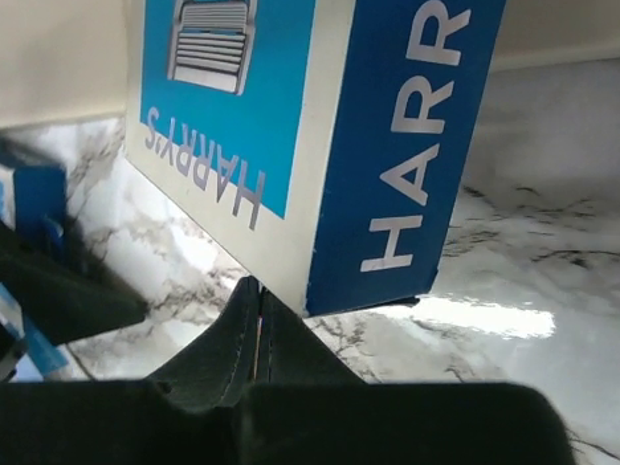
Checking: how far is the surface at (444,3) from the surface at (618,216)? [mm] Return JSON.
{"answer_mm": 90}
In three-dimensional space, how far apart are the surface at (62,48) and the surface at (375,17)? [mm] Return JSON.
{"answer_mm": 226}
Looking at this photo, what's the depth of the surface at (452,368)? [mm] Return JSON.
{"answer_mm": 183}
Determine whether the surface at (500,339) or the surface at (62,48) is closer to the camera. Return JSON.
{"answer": "surface at (500,339)"}
